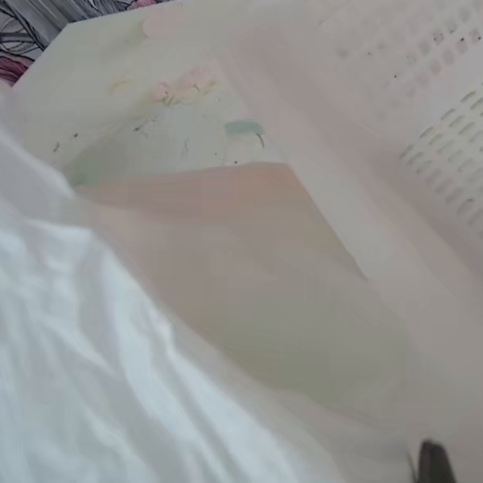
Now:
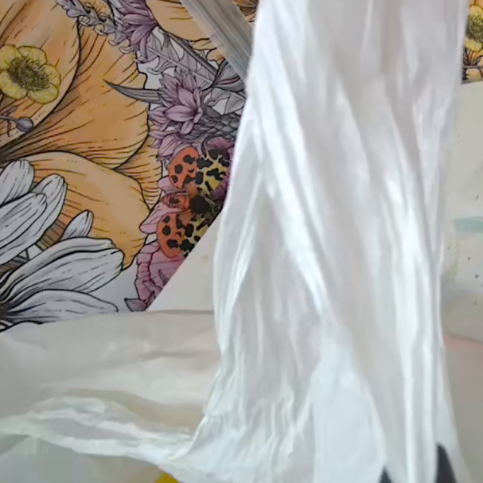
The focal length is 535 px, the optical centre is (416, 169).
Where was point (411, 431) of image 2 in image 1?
moved
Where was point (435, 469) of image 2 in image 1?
moved
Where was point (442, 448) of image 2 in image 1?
moved
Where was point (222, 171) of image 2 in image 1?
out of view
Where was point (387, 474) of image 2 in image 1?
moved
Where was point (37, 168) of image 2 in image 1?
out of view
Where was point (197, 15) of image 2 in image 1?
out of view
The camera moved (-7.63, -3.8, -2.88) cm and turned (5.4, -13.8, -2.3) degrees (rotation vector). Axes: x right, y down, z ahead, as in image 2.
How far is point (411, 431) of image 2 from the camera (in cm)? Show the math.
Same point in image 1: it moved, so can't triangulate
Depth by eye ≈ 7.8 cm
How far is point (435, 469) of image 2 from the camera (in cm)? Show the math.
Same point in image 1: it moved, so can't triangulate
Depth by eye ≈ 8.0 cm
